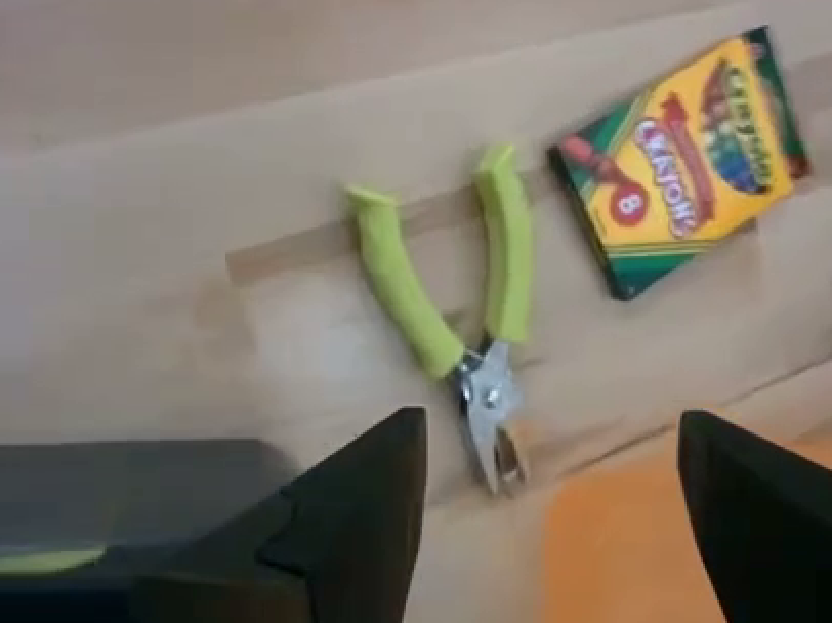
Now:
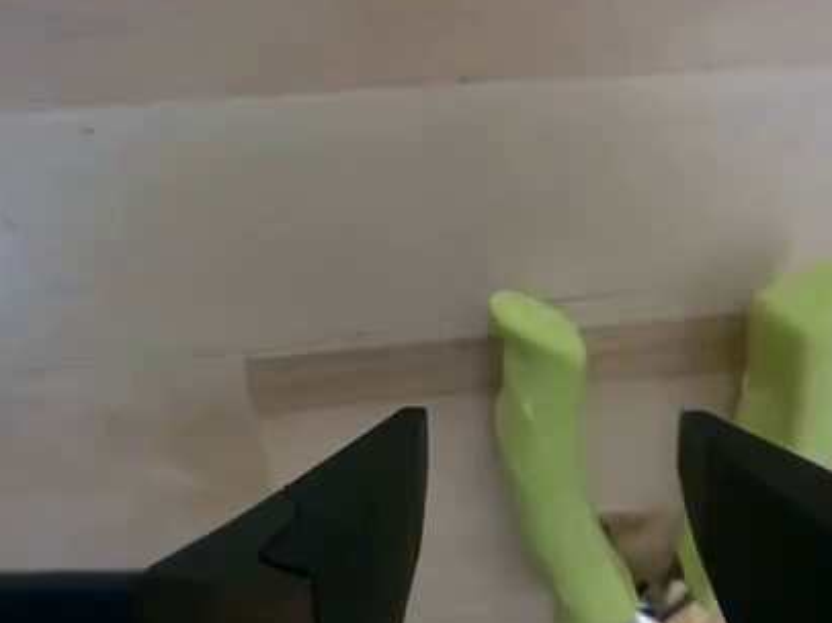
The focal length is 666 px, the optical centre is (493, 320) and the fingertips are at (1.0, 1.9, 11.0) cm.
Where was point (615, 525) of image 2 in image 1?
[449, 317]
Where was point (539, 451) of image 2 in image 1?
[391, 265]
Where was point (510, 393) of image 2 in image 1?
[365, 237]
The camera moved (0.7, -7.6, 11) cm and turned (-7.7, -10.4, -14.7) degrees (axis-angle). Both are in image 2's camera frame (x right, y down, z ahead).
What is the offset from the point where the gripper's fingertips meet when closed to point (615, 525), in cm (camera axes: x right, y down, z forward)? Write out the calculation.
Match in image 1: (449, 317)
Lens distortion: small
With the camera's turn undone = (449, 317) rotated by (7.7, 10.4, 14.7) degrees = (583, 232)
Disparity in y = 232 - 525 = -293 px
Pixels from centre = 232 - 320 = -88 px
Depth = (focal length · move down - pixels from centre · move ahead) / disparity = (666 · (-7.6) - (-88) · 11) / (-293) = (-5061.6 - (-968)) / (-293) = -4093.6 / (-293) = 14.0 cm
Right of the camera = (x - centre x) · depth / focal length = (615 - 493) · 14.0 / 666 = 2.6 cm
Down from the camera = (y - centre y) · depth / focal length = (525 - 320) · 14.0 / 666 = 4.3 cm
From the fingertips = (right, down, depth) - fingertips = (2.6, 4.3, 14.0) - (1.0, 1.9, 11.0) = (1.6, 2.4, 3.0) cm
Is that point where the fingertips would close? no
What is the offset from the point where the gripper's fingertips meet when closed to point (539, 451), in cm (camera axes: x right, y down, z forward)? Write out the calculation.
Match in image 1: (391, 265)
Lens distortion: small
With the camera's turn undone = (391, 265) rotated by (7.7, 10.4, 14.7) degrees = (540, 166)
Disparity in y = 166 - 451 = -285 px
Pixels from centre = 166 - 320 = -154 px
Depth = (focal length · move down - pixels from centre · move ahead) / disparity = (666 · (-7.6) - (-154) · 11) / (-285) = (-5061.6 - (-1694)) / (-285) = -3367.6 / (-285) = 11.8 cm
Right of the camera = (x - centre x) · depth / focal length = (539 - 493) · 11.8 / 666 = 0.8 cm
Down from the camera = (y - centre y) · depth / focal length = (451 - 320) · 11.8 / 666 = 2.3 cm
From the fingertips = (right, down, depth) - fingertips = (0.8, 2.3, 11.8) - (1.0, 1.9, 11.0) = (-0.2, 0.4, 0.8) cm
Is that point where the fingertips would close? maybe
